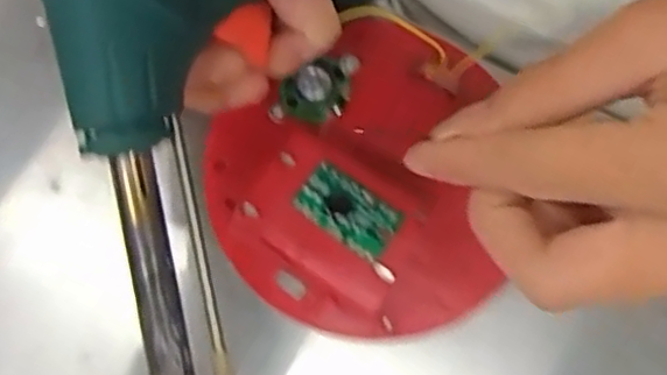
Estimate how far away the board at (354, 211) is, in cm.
25.9
